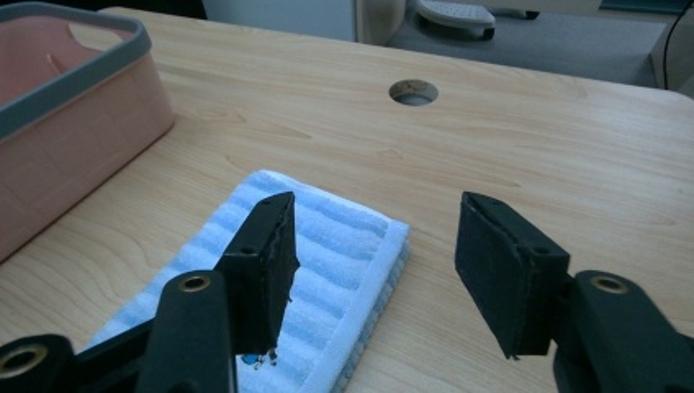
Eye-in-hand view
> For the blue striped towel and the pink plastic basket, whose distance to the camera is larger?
It would be the pink plastic basket.
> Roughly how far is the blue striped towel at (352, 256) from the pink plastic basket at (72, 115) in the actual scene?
Approximately 22.0 centimetres.
